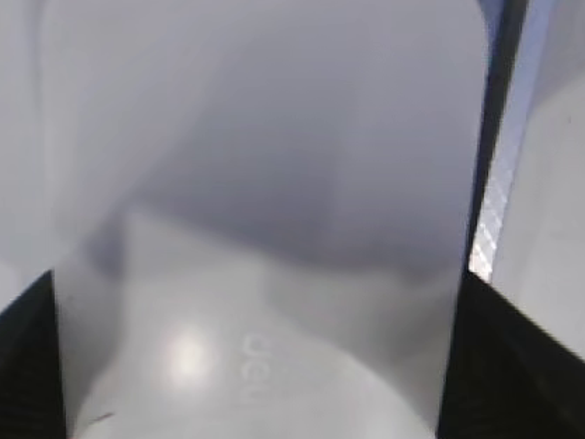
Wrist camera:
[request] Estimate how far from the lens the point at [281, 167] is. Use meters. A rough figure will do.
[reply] 0.10 metres.
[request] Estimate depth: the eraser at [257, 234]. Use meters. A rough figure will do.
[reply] 0.10 metres.
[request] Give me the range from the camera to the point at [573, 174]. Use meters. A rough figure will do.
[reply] 0.15 metres.
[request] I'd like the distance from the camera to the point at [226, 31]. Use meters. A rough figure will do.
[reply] 0.09 metres.
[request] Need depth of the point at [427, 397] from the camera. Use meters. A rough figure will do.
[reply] 0.11 metres.
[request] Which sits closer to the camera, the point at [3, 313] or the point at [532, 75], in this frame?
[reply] The point at [3, 313].
